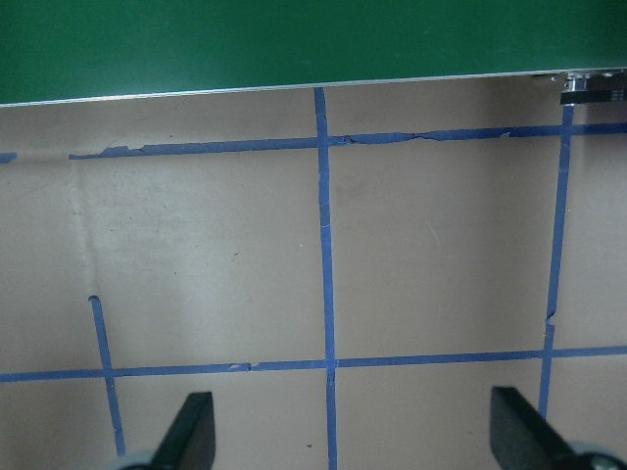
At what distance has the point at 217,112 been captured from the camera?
436mm

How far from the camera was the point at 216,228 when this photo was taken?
0.46 meters

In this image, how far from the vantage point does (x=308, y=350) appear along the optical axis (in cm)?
49.7

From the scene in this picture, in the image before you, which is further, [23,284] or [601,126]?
[23,284]

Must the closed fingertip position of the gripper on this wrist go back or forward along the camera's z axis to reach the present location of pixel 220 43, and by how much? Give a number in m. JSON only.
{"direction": "forward", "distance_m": 0.196}

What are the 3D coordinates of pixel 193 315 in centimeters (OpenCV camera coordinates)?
(-13.0, 8.6, 48.7)

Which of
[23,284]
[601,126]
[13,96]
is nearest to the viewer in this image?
[13,96]

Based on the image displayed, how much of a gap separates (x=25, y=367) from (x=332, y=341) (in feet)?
1.11

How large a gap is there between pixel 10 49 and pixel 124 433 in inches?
16.11

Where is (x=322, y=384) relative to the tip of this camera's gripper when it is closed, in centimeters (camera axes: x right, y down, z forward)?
(-0.4, 10.8, 34.7)

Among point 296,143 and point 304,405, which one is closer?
point 296,143

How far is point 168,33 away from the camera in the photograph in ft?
1.17

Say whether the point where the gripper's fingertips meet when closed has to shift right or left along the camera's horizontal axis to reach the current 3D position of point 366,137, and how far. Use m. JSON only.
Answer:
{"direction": "right", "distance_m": 0.038}

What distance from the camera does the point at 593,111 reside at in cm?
43.7

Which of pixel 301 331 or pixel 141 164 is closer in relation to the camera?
pixel 141 164

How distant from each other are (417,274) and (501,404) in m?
0.34

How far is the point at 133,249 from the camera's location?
0.47 meters

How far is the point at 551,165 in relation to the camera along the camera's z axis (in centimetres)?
45.0

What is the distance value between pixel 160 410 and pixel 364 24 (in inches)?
17.70

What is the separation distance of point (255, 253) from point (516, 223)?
269 mm

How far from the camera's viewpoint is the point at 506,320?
489mm

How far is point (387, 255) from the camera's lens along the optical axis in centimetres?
47.1

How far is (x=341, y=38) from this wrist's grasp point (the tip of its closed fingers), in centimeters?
28.6

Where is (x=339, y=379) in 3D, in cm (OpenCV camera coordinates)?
(2.7, 16.0, 50.5)

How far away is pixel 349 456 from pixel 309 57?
43.5 centimetres

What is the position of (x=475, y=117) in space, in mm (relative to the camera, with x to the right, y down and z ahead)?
(154, -113, 438)

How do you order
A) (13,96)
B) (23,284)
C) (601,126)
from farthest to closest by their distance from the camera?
(23,284) → (601,126) → (13,96)
